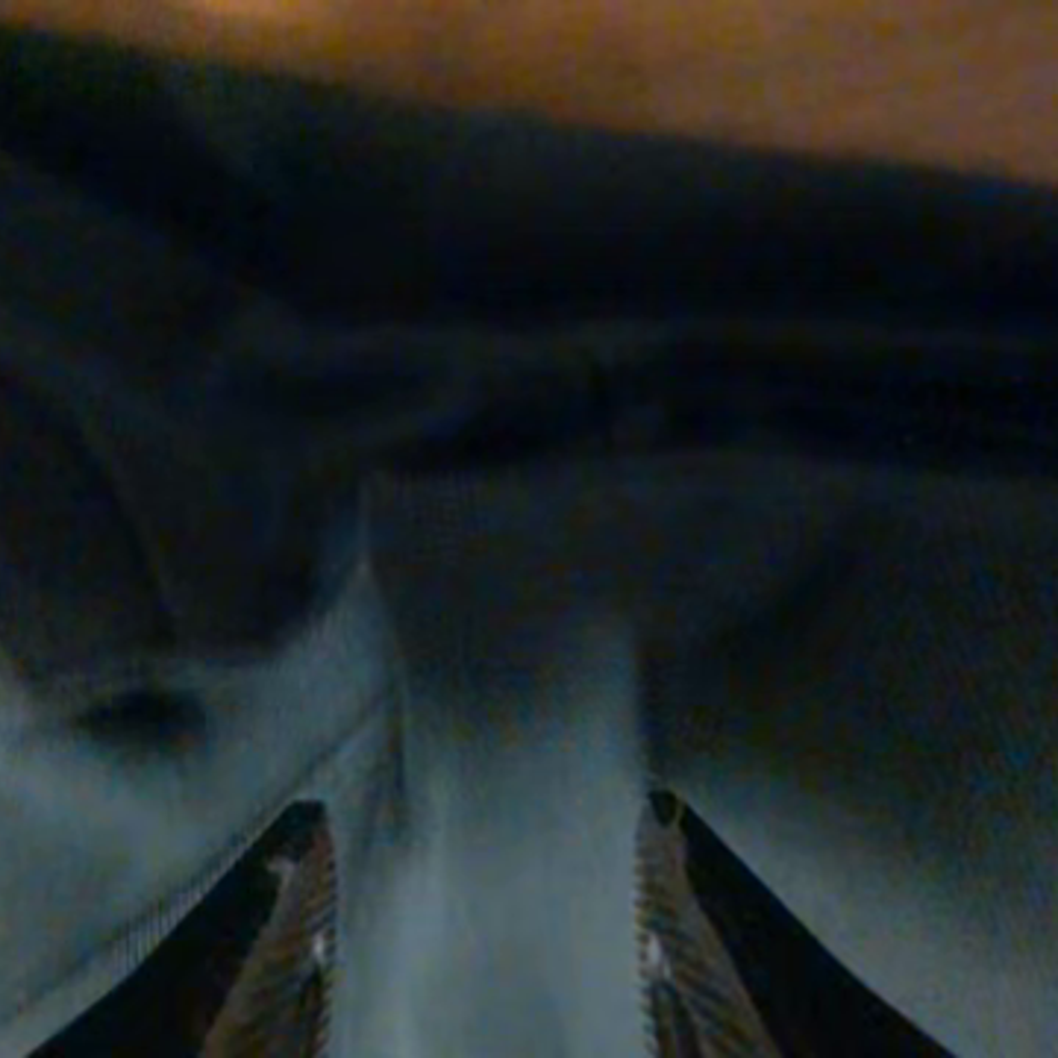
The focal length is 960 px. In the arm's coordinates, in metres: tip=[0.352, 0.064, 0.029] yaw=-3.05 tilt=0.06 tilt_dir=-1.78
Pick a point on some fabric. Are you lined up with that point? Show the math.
Fabric: pixel (459, 498)
Spot straight below the gripper: (475, 741)
Offset right in the image ≈ -0.002 m
Offset up in the image ≈ 0.029 m
Image right, in the arm's axes = (cos(yaw), sin(yaw)) = (cos(-3.05), sin(-3.05)) = (-0.996, -0.091)
Image up, in the arm's axes = (-sin(yaw), cos(yaw)) = (0.091, -0.996)
Move = offset right × image right + offset up × image up = -0.002 × (-0.996, -0.091) + 0.029 × (0.091, -0.996) = (0.005, -0.029) m
Target = tip + move = (0.352, 0.064) + (0.005, -0.029) = (0.357, 0.035) m
Distance to move = √(0.005² + (-0.029)²) = 0.029 m
Lined up (within 0.02 m)? 0.029 ≥ 0.02, so no
